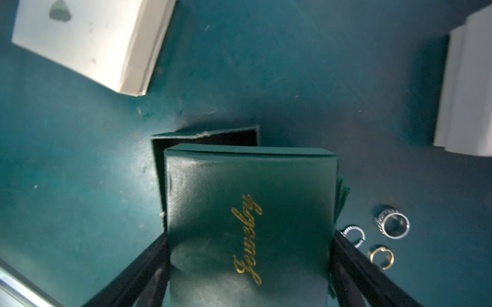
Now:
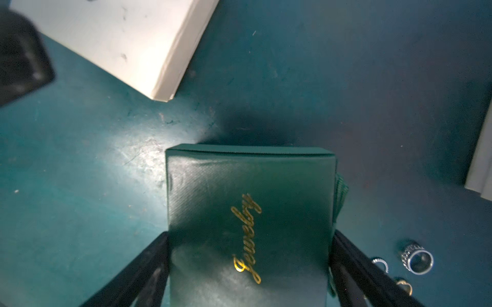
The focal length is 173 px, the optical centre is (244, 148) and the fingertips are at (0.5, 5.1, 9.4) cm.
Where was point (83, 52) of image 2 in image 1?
[63, 62]
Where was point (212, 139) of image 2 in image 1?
[183, 126]
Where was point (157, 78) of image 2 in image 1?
[121, 74]
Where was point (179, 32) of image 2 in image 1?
[133, 34]
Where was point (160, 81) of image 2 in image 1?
[124, 77]
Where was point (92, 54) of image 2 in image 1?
[72, 62]
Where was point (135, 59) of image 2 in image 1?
[101, 61]
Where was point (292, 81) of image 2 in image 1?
[246, 64]
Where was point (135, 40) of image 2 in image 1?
[100, 46]
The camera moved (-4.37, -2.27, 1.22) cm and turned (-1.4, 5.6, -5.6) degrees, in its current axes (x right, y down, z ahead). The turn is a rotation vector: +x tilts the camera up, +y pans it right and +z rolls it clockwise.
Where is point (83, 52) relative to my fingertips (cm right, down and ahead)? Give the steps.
Same point in image 1: (63, 62)
Lens distortion: small
Corrected for the turn = (63, 62) rotated by (1.4, -5.6, 5.6) degrees = (31, 26)
Parallax in x = 31 - 83 = -52 px
Pixels from centre = 31 - 244 = -213 px
Depth = (focal length * move right - pixels from centre * move ahead) / parallax = (173 * (-4.37) - (-213) * 1.22) / (-52) = (-756.01 - (-259.86)) / (-52) = -496.15 / (-52) = 9.5 cm
Right of the camera: about -9.0 cm
Down from the camera: about -5.0 cm
From the fingertips = (right, down, depth) - fingertips = (-9.0, -5.0, 9.5) - (0.5, 5.1, 9.4) = (-9.5, -10.1, 0.1) cm
Between the fingers? no
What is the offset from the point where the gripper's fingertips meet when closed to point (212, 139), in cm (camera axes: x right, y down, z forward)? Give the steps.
Same point in image 1: (183, 126)
Lens distortion: small
Corrected for the turn = (183, 126) rotated by (1.4, -5.6, 5.6) degrees = (166, 114)
Parallax in x = 166 - 212 = -46 px
Pixels from centre = 166 - 244 = -78 px
Depth = (focal length * move right - pixels from centre * move ahead) / parallax = (173 * (-4.37) - (-78) * 1.22) / (-46) = (-756.01 - (-95.16)) / (-46) = -660.85 / (-46) = 14.4 cm
Right of the camera = (x - centre x) * depth / focal length = (212 - 244) * 14.4 / 173 = -2.7 cm
Down from the camera = (y - centre y) * depth / focal length = (139 - 148) * 14.4 / 173 = -0.7 cm
From the fingertips = (right, down, depth) - fingertips = (-2.7, -0.7, 14.4) - (0.5, 5.1, 9.4) = (-3.2, -5.8, 5.0) cm
Between the fingers? no
